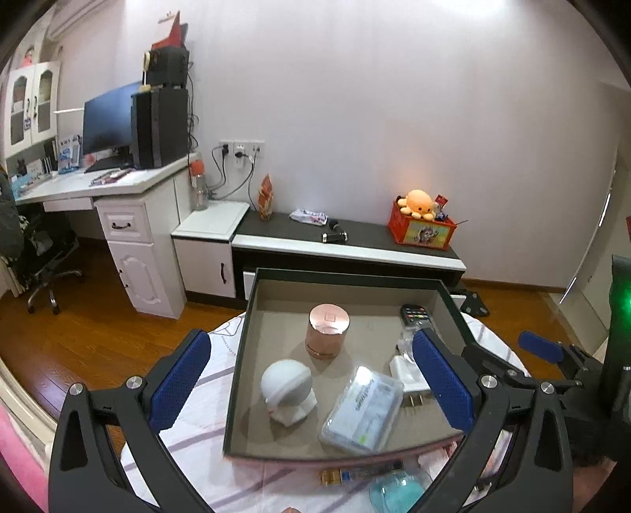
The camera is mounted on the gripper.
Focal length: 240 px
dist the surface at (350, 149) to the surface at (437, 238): 66.2 cm.
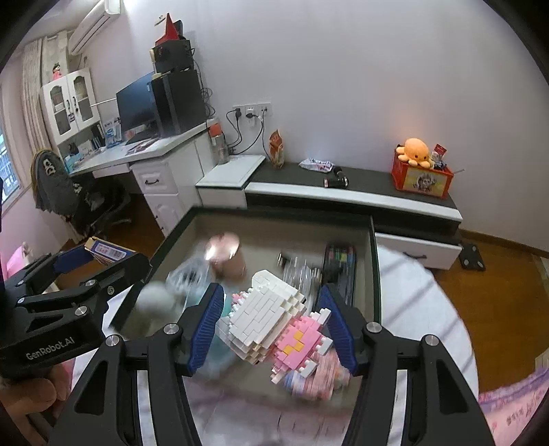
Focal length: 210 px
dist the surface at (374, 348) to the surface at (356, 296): 19.5 cm.
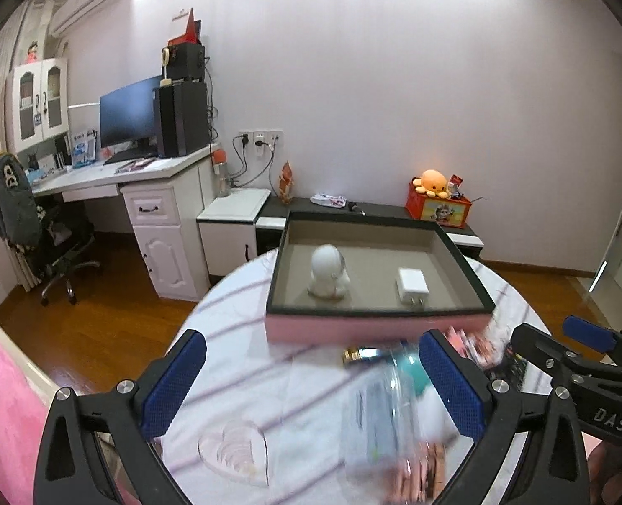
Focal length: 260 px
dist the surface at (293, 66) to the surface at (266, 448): 146.2 cm.
